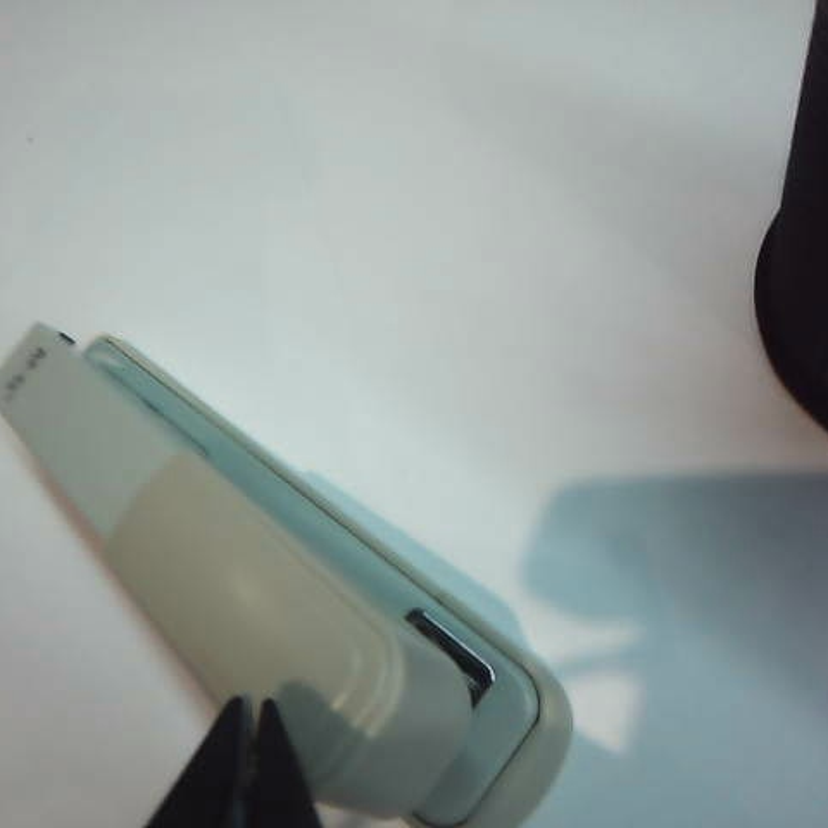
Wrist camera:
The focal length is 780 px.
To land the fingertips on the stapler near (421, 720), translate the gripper 23 millimeters right, 15 millimeters down and 12 millimeters forward.
